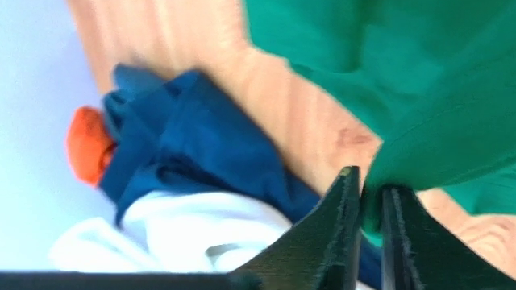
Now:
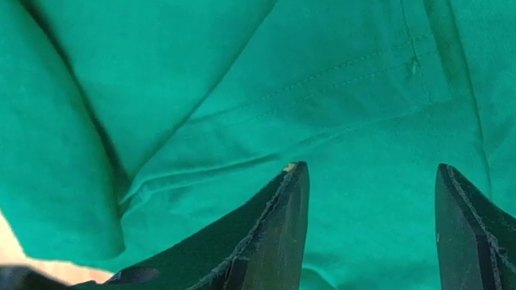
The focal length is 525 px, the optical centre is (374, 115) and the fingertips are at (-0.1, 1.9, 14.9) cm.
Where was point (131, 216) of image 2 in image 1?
[371, 30]
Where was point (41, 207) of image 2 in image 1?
out of view
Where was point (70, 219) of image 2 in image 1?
[314, 11]
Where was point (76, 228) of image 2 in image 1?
[317, 24]
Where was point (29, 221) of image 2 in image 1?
[268, 1]
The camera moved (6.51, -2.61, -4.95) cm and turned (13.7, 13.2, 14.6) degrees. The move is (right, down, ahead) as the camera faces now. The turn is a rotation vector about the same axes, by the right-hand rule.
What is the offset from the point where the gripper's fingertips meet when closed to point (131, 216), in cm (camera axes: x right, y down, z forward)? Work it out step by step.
Same point in image 1: (371, 30)
Lens distortion: small
Corrected for the turn = (371, 30) rotated by (-13.7, -13.2, -14.6) degrees = (243, 174)
Shift in x = 243 - 131 = 112 px
Pixels from centre = 243 - 374 = -131 px
Depth = (focal length * move right - pixels from centre * move ahead) / shift = (525 * 6.51 - (-131) * (-4.95)) / 112 = (3417.75 - 648.45) / 112 = 2769.3 / 112 = 24.7 cm
Right of the camera: about -11.6 cm
Down from the camera: about 4.8 cm
Offset = (right, down, depth) - fingertips = (-11.6, 4.8, 24.7) - (-0.1, 1.9, 14.9) = (-11.5, 2.9, 9.8) cm
Between the fingers? no
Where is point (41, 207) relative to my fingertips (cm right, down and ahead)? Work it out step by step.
Same point in image 1: out of view, so can't triangulate
Depth by eye: about 21.4 cm
Right of the camera = (x - centre x) * depth / focal length = (41 - 374) * 21.4 / 525 = -13.6 cm
Down from the camera = (y - centre y) * depth / focal length = (207 - 115) * 21.4 / 525 = 3.8 cm
Offset = (right, down, depth) - fingertips = (-13.6, 3.8, 21.4) - (-0.1, 1.9, 14.9) = (-13.5, 1.9, 6.5) cm
Between the fingers? no
